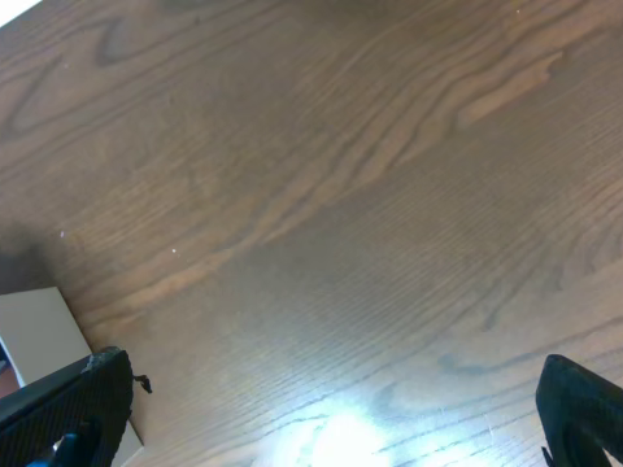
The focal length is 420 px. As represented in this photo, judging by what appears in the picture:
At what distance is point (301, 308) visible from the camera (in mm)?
419

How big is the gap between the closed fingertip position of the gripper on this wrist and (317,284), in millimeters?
323

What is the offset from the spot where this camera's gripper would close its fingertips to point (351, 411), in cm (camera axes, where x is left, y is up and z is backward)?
(-3.5, -14.0, -31.6)

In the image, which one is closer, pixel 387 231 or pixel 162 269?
pixel 387 231

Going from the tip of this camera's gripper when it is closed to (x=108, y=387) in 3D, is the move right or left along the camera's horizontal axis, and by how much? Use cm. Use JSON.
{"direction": "left", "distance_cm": 4.7}

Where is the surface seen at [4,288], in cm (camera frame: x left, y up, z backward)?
(32.8, -5.9, -46.3)

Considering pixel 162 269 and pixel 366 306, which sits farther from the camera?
pixel 162 269

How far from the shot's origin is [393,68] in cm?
41.1

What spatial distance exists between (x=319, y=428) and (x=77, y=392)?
0.375 meters

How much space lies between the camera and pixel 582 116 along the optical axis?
1.266 ft

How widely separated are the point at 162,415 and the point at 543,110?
48.4 cm

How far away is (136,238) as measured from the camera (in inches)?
17.47

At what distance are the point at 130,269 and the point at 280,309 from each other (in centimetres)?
16.3

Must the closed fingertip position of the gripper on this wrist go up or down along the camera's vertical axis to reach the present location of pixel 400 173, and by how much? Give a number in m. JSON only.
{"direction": "up", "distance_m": 0.093}

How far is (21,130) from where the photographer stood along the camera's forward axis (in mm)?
464

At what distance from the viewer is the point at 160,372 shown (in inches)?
17.24

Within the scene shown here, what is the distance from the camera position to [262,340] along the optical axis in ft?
1.391

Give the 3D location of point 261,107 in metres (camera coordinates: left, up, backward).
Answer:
(0.050, 0.128, -0.428)

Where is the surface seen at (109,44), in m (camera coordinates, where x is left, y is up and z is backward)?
(0.213, 0.200, -0.451)

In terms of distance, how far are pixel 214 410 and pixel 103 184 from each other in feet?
0.856

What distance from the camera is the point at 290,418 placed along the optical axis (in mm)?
419

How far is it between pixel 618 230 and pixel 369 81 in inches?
10.87

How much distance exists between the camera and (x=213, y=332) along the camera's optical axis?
0.431 metres

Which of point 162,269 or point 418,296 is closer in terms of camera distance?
point 418,296

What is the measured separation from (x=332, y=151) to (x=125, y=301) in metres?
0.264
